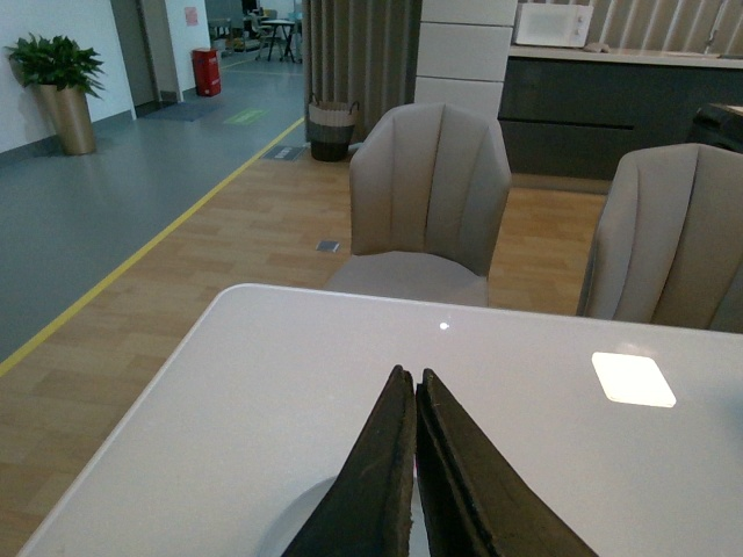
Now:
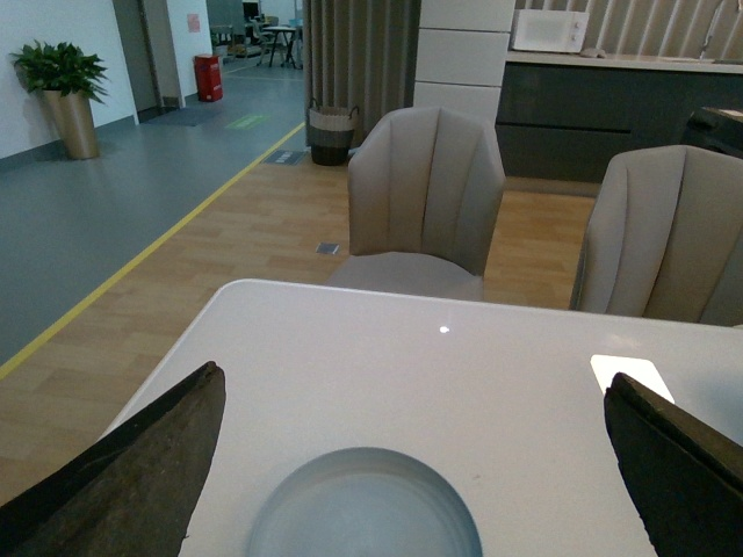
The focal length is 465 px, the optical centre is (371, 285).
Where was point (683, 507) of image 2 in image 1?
on the gripper
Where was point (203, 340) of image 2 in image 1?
[202, 350]
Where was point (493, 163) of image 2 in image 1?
[499, 161]
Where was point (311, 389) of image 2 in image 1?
[314, 402]
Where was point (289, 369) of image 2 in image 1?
[291, 380]
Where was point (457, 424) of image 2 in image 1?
hidden
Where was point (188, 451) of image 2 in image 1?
on the gripper
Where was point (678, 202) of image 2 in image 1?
[690, 202]
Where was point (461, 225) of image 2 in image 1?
[465, 225]
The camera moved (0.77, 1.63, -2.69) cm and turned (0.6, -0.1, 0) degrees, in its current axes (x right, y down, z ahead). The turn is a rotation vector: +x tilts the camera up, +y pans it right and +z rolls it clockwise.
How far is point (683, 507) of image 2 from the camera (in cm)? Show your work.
In image 1: it moves with the camera, so can't triangulate
Depth by eye ≈ 7.6 cm
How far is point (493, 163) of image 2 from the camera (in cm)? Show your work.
In image 1: (499, 161)
Lens distortion: small
With the camera's turn undone = (499, 161) rotated by (-0.6, 0.1, 0) degrees = (500, 166)
Parallax in x = 500 - 493 = 7 px, too small to triangulate
Depth by eye ≈ 105.8 cm
